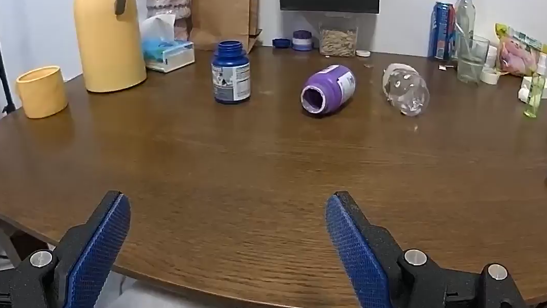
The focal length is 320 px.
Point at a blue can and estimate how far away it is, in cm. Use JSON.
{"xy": [231, 64], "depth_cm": 50.3}
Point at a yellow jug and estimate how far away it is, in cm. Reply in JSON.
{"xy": [105, 11], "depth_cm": 55.5}
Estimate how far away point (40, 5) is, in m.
1.15
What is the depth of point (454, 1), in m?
0.69
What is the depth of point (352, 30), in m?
0.75
